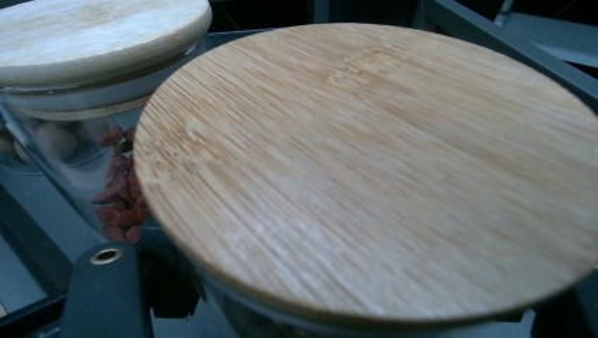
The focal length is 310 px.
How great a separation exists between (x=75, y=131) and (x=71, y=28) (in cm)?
2.7

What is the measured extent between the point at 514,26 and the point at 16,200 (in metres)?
1.74

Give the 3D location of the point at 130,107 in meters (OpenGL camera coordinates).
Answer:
(-0.043, 0.016, -0.079)

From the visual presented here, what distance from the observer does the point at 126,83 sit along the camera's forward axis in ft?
0.24

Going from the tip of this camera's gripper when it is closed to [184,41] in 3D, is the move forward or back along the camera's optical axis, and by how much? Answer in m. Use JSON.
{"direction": "back", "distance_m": 0.034}

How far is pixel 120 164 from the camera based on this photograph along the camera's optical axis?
90 millimetres

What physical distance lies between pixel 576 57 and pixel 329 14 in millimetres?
1517

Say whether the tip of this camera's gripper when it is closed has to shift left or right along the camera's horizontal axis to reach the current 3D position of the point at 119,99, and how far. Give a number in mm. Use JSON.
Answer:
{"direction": "left", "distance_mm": 53}

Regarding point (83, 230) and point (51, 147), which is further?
point (83, 230)

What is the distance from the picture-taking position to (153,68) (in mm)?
75

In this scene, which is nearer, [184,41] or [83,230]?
[184,41]

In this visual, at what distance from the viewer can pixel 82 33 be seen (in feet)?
0.25

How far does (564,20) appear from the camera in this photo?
49.99 inches

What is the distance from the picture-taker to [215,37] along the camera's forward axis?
0.26 metres

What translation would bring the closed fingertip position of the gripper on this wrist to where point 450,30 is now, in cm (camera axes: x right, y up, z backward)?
(8.4, 9.1, -7.4)

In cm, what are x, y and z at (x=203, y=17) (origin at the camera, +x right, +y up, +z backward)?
(-2.6, 4.2, -8.5)

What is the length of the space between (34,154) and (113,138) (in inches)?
1.14

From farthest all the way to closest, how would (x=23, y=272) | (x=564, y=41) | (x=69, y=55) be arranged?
(x=564, y=41), (x=23, y=272), (x=69, y=55)

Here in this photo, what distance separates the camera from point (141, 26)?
80 mm

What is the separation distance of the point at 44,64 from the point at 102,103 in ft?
0.04

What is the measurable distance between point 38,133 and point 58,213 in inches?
3.30

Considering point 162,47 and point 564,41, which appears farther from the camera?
point 564,41

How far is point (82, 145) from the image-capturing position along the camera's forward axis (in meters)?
0.08

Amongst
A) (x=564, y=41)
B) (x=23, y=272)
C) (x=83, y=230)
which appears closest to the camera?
(x=23, y=272)

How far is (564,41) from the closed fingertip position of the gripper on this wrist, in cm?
166.9

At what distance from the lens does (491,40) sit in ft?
0.51

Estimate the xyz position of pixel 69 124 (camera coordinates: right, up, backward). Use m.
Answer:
(-0.059, 0.011, -0.078)
